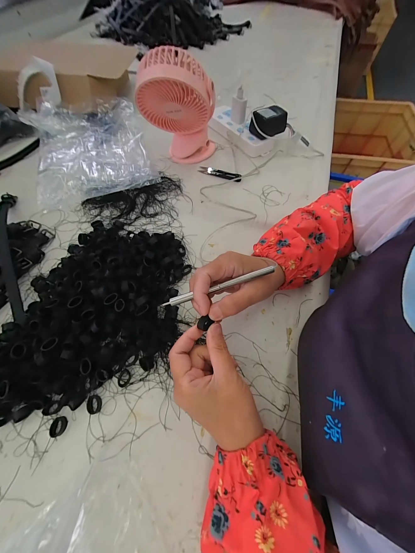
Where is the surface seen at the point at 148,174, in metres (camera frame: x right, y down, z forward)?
(-0.124, -0.213, 0.429)

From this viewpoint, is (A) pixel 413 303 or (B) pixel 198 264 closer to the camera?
(A) pixel 413 303

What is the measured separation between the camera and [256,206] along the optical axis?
41.0 cm

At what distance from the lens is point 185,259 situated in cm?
36.6

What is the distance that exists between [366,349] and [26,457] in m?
0.38

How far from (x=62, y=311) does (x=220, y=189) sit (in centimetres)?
35.4

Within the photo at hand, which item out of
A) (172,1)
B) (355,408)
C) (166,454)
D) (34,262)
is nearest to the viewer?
(355,408)

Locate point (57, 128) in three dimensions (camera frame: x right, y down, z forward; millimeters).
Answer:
(-359, -354, 490)

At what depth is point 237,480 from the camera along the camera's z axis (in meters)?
0.17

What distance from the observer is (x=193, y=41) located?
0.79m

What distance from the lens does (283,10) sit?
1.02 metres

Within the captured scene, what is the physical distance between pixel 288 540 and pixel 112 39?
1.33m

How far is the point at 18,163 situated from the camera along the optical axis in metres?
0.46

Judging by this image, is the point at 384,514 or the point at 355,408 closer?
the point at 384,514

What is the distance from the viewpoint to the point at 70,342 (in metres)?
0.27

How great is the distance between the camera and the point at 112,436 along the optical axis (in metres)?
0.25

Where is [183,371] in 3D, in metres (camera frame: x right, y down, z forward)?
(-0.024, 0.095, 0.205)

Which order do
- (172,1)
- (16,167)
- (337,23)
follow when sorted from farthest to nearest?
(337,23), (172,1), (16,167)

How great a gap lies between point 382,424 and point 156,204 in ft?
1.41

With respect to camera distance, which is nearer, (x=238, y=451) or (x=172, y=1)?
(x=238, y=451)

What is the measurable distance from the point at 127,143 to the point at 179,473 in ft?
2.04

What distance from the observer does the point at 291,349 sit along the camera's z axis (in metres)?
0.29

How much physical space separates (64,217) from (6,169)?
0.20 m
